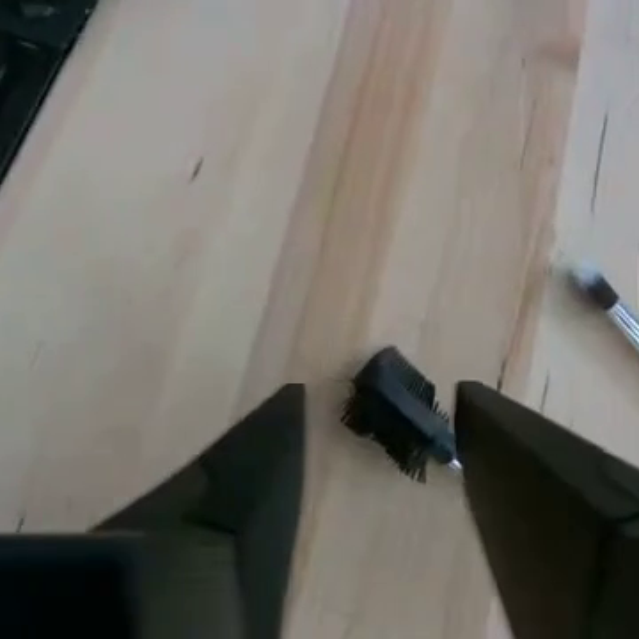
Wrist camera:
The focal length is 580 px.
camera depth of the brush @ x=394, y=416: 13.5 centimeters
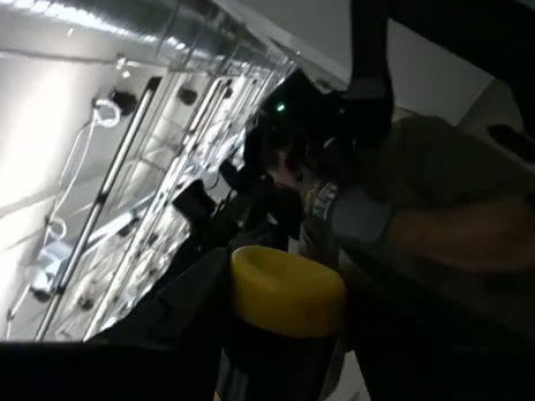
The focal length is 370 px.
camera depth of the yellow cap: 8.7 centimeters
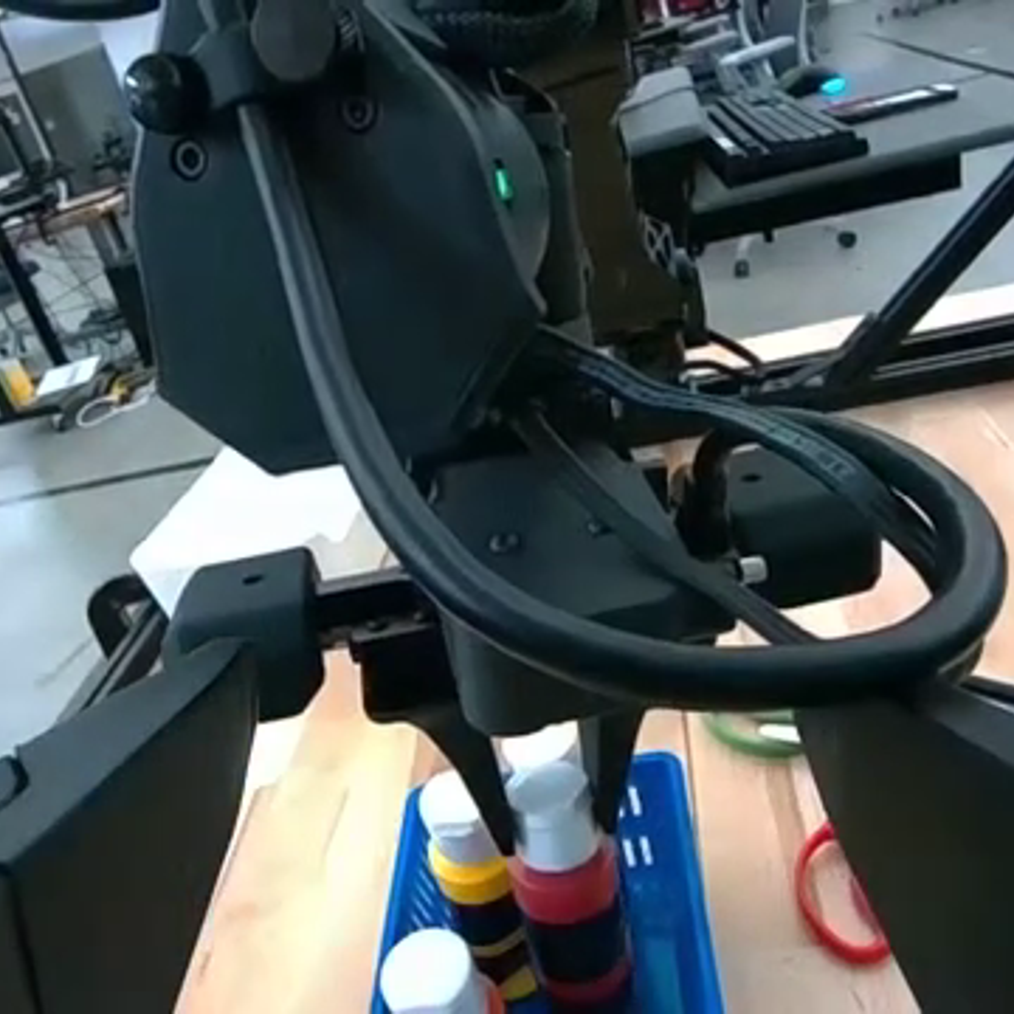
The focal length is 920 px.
camera depth of the blue basket: 36.0 centimeters
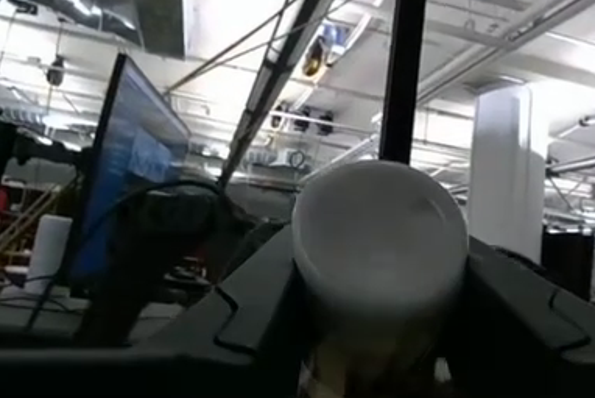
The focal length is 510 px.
camera depth of the white cap: 8.7 centimeters
